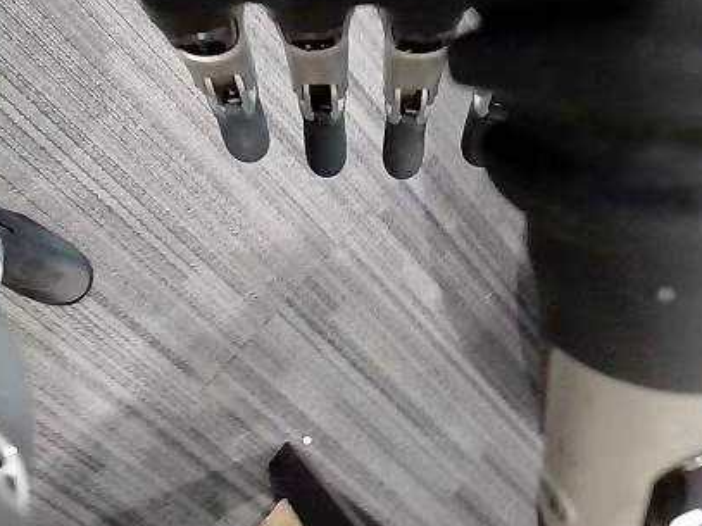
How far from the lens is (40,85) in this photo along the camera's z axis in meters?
0.587

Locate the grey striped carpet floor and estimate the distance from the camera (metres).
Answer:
(247, 319), 0.688 metres

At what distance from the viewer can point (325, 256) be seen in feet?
2.352

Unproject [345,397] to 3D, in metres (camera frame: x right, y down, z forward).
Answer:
(-0.008, 0.201, 0.769)

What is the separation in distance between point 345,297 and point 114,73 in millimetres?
384

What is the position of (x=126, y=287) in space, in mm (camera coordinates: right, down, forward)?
(-262, 29, 628)

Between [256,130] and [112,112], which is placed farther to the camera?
[112,112]

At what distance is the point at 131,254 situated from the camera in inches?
24.67

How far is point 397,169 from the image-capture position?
0.666 feet

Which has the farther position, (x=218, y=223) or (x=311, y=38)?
(x=218, y=223)

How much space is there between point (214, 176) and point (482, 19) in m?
0.616

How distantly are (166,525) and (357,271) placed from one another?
1.389ft

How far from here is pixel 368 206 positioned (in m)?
0.728

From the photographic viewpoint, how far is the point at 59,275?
56.9cm

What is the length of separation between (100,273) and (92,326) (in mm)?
63

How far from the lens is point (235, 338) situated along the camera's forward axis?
685 mm

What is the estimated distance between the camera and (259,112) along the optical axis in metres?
0.167

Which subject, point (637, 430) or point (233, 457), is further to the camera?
point (233, 457)
